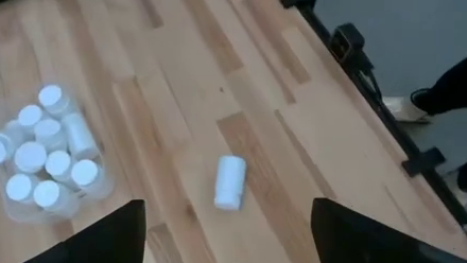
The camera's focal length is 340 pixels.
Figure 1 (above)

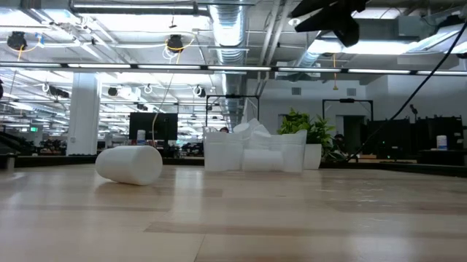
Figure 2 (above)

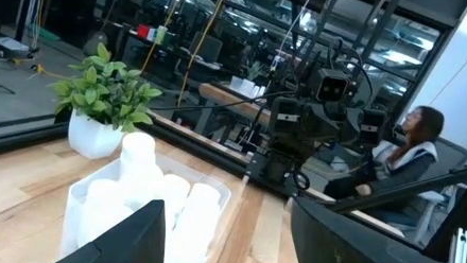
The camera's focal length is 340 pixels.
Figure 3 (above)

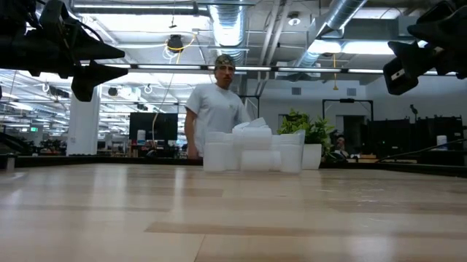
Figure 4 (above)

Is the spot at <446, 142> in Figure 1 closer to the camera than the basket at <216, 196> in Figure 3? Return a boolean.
false
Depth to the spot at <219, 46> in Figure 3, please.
398.4 cm
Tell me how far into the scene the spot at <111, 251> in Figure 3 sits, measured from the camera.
6.6 cm
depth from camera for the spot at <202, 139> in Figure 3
90.0 cm
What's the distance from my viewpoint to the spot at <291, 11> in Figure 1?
65.8 cm
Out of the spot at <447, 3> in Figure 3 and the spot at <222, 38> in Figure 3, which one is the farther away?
the spot at <222, 38> in Figure 3
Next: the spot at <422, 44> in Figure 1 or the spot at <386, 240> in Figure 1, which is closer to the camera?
the spot at <386, 240> in Figure 1
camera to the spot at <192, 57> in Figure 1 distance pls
61.3 cm
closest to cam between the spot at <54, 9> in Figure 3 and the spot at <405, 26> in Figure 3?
the spot at <405, 26> in Figure 3
